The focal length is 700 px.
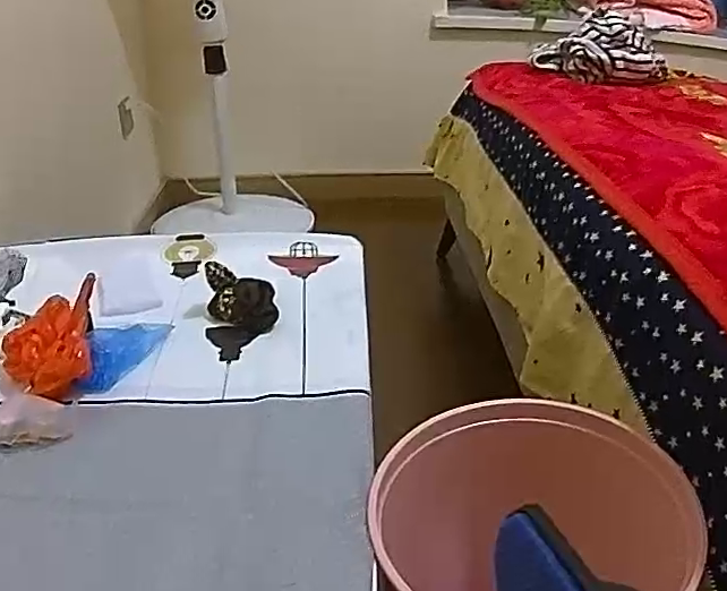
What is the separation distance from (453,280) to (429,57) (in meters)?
0.620

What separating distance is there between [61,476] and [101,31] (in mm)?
1156

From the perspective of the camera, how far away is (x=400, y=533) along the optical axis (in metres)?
0.519

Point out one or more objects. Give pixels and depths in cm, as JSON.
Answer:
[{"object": "pink bin", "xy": [447, 516], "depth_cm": 56.8}]

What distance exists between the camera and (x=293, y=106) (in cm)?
178.8

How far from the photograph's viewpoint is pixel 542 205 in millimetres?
833

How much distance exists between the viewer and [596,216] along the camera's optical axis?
0.676m

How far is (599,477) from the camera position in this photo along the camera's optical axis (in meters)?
0.548

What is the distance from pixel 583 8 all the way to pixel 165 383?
70.23 inches

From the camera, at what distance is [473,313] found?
143.4 cm

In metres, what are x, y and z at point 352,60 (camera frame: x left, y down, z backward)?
(0.010, -0.609, -1.747)

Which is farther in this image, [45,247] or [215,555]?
[45,247]

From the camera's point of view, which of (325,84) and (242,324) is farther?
(325,84)

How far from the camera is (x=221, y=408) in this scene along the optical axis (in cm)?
55.6

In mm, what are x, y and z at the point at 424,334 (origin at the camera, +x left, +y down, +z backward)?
(-120, 75, -1365)

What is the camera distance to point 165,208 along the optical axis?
5.847ft

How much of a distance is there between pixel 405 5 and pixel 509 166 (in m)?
0.905
